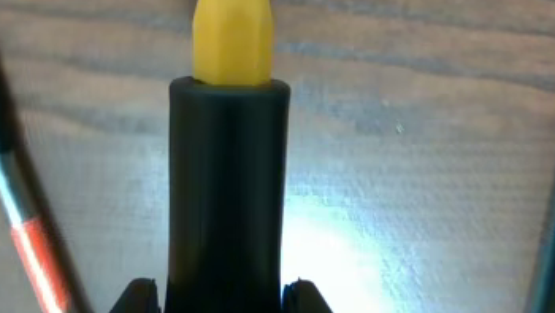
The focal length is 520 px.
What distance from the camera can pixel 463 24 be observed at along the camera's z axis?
6.26 inches

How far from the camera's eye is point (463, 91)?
16.6 centimetres

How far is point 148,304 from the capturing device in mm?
81

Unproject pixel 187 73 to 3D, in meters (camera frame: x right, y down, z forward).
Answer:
(-0.029, -0.027, 0.163)

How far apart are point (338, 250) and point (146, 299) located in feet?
0.365

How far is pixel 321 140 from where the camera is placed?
0.171 metres

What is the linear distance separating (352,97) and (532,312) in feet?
0.326

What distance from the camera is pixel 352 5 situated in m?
0.157

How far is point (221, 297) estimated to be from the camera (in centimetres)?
7.9

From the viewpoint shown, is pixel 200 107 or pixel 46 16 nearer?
pixel 200 107

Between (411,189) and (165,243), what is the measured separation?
87 mm

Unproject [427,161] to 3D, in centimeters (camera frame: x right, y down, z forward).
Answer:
(4.8, 0.1, 17.4)

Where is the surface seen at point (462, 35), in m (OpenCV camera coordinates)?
(0.056, -0.037, 0.160)

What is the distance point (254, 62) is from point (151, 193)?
110mm

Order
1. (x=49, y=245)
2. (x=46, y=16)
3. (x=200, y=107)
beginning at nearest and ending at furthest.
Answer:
(x=200, y=107) → (x=46, y=16) → (x=49, y=245)

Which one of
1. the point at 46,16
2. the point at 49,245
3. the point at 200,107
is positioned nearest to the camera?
the point at 200,107

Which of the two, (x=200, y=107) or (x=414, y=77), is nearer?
(x=200, y=107)

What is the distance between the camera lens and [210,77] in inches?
3.09

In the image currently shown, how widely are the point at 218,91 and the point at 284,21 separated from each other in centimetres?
9.0

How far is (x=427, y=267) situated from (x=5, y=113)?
15.5cm

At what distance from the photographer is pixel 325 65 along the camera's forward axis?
0.163 metres

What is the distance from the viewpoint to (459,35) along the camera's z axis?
160 millimetres

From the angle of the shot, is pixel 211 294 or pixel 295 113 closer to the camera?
pixel 211 294
